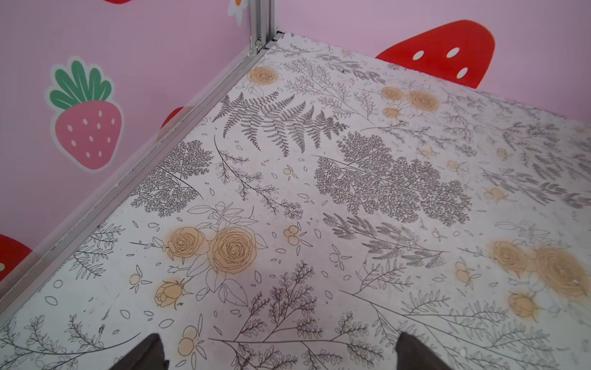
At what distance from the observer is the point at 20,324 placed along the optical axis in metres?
0.150

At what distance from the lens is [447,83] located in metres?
0.352

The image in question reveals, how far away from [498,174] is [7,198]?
1.501 ft

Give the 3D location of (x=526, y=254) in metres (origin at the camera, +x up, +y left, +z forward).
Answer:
(-0.056, -0.196, 0.210)

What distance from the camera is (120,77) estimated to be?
0.835 feet

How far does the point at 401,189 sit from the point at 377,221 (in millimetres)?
44

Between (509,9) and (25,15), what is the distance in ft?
1.560

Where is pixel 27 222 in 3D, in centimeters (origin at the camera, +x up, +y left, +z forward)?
(-3.1, 24.3, 20.5)

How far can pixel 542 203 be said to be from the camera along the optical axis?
0.243 meters

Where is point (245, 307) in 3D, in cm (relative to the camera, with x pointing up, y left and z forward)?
(-8.4, 3.7, 16.8)

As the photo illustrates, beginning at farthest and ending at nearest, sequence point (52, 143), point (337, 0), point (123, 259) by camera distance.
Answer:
point (337, 0), point (52, 143), point (123, 259)

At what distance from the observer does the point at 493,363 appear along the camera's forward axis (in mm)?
161

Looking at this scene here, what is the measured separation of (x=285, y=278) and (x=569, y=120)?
1.299ft

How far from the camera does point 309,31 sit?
1.341 feet

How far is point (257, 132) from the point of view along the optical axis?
270mm

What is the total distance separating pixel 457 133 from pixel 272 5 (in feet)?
1.059

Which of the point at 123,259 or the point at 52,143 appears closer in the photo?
the point at 123,259

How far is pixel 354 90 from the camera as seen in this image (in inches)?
12.91

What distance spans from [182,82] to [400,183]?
29.0 centimetres

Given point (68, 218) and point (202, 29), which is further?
point (202, 29)

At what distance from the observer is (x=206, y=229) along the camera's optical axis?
0.201 metres

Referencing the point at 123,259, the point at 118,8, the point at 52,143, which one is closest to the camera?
the point at 123,259
